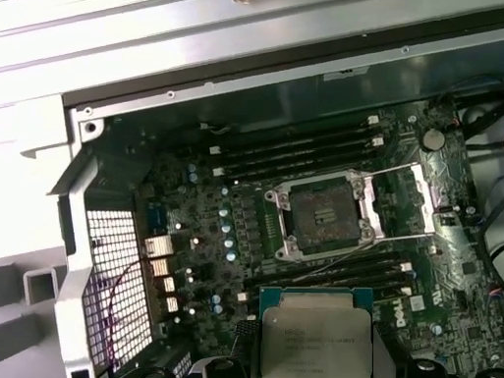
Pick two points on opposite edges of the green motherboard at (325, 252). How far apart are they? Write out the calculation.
Real size ≈ 27.9 cm
Edges: (170, 269), (472, 237)
Size in pixels = sqrt((472 - 170)^2 + (269 - 237)^2) = 304 px
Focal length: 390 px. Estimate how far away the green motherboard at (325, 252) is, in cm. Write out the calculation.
Depth = focal length * real size / size in pixels = 390 * 27.9 / 304 = 35.8 cm
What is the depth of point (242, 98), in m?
0.279
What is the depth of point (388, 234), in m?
0.362
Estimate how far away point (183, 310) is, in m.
0.357
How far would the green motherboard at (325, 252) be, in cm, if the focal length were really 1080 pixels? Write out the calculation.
Depth = focal length * real size / size in pixels = 1080 * 27.9 / 304 = 99.1 cm
